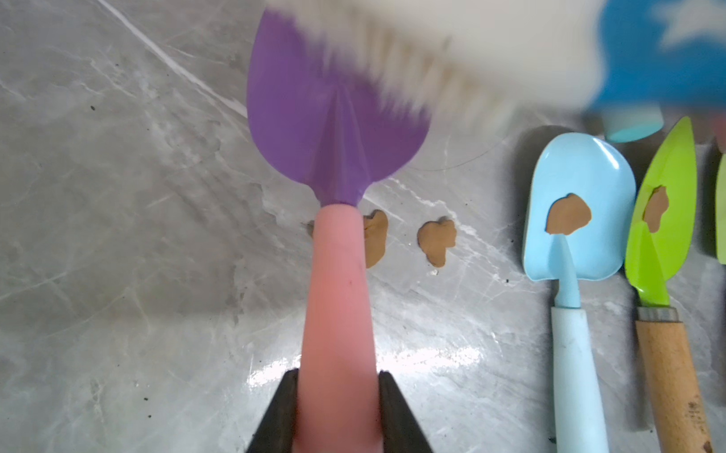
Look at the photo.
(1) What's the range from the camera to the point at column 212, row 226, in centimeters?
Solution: 16.3
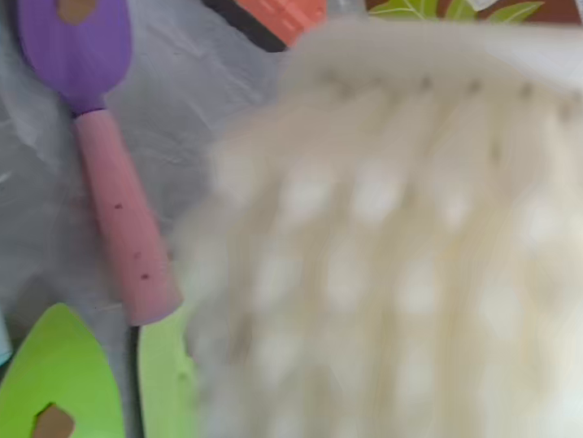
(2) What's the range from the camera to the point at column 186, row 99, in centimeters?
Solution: 38.0
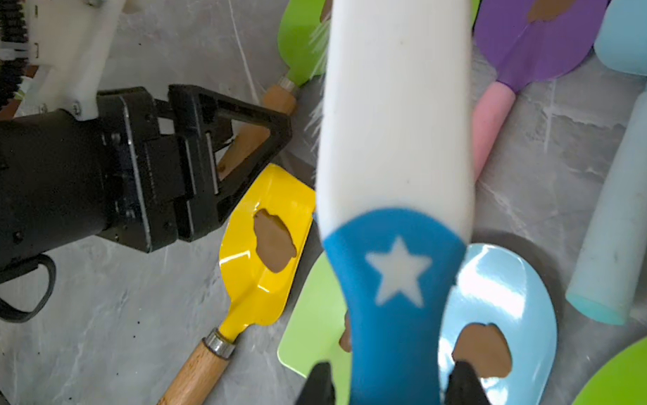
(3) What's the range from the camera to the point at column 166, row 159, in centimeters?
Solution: 22.1
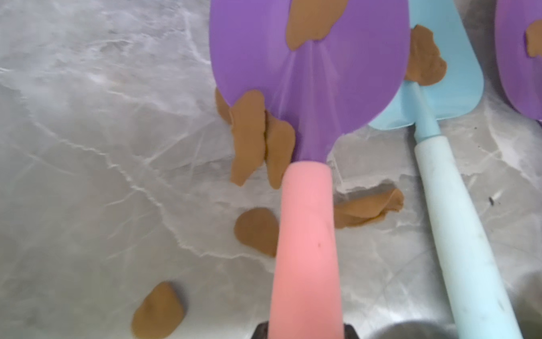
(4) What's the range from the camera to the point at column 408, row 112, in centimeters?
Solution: 14.8
